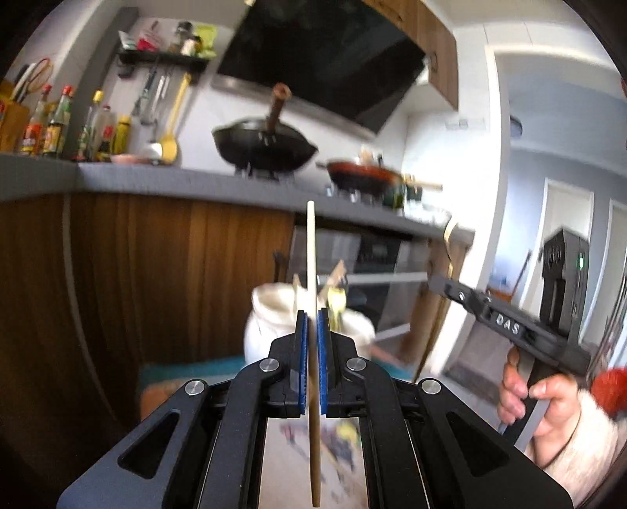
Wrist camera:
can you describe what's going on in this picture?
a black gripper with blue pads is holding a thin wooden stick upright in front of a white container of utensils, while a person's hand grips another black device on the right.

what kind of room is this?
it's a home kitchen with wood-fronted cabinets and a grey countertop.

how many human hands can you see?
just one

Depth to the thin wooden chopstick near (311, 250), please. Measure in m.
Close to 0.153 m.

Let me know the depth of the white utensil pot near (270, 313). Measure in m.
Estimated at 0.239 m.

